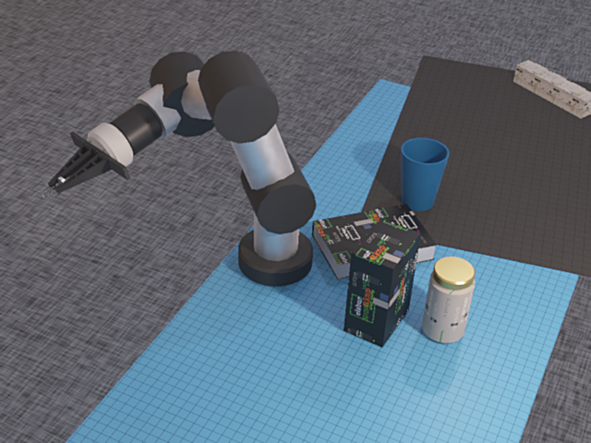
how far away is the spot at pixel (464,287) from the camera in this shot 1.27 meters
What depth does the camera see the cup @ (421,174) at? 1.53 meters
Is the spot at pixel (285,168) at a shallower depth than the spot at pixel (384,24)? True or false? True
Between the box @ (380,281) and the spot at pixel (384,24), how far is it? 2.48 meters
